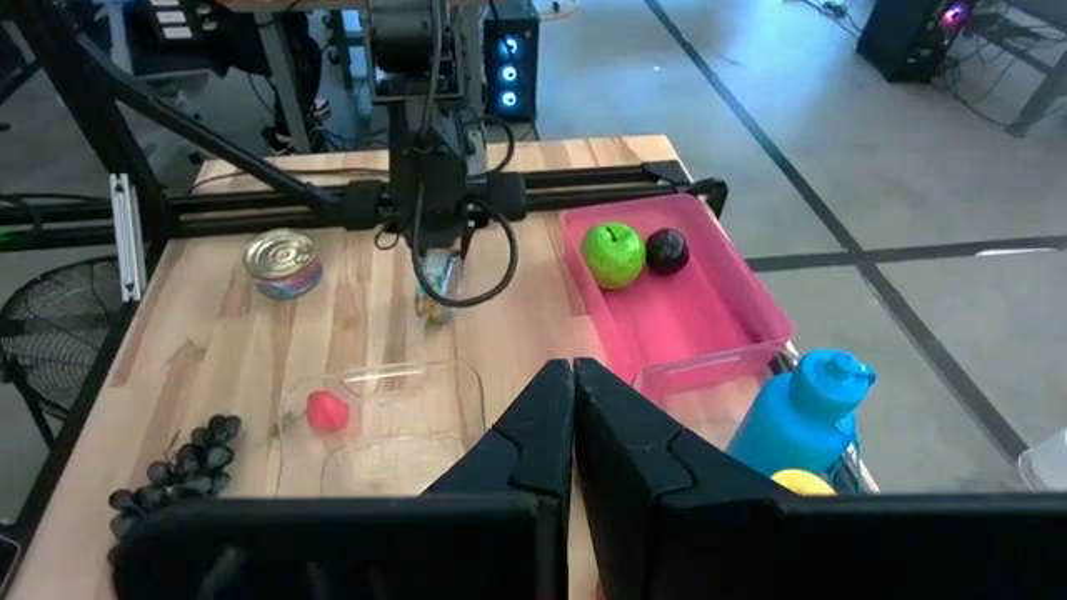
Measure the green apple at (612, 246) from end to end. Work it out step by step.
Physical size ≈ 7.8 cm
Edges: (601, 224), (630, 282)
Size in pixels = √((630 − 601)² + (282 − 224)²) = 65 px
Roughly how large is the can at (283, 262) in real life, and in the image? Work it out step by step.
Physical size ≈ 7.5 cm
Edges: (254, 278), (313, 248)
Size in pixels = √((313 − 254)² + (278 − 248)²) = 66 px
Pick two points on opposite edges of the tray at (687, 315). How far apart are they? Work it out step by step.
Physical size ≈ 19.7 cm
Edges: (584, 301), (750, 273)
Size in pixels = √((750 − 584)² + (301 − 273)²) = 168 px
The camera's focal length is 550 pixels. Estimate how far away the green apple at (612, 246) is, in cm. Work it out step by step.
Distance = focal length × physical size ÷ size in pixels = 550 × 7.8 ÷ 65 = 66.0 cm
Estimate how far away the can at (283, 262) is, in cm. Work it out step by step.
Distance = focal length × physical size ÷ size in pixels = 550 × 7.5 ÷ 66 = 62.5 cm
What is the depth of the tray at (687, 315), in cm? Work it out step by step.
Distance = focal length × physical size ÷ size in pixels = 550 × 19.7 ÷ 168 = 64.5 cm
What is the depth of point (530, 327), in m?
0.65
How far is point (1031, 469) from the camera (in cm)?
22.9
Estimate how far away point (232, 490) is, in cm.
49.8
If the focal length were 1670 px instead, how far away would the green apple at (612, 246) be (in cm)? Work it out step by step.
Distance = focal length × physical size ÷ size in pixels = 1670 × 7.8 ÷ 65 = 200.4 cm
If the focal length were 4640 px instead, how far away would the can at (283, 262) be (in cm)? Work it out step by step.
Distance = focal length × physical size ÷ size in pixels = 4640 × 7.5 ÷ 66 = 527.3 cm
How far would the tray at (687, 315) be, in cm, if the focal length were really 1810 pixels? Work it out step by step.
Distance = focal length × physical size ÷ size in pixels = 1810 × 19.7 ÷ 168 = 212.2 cm
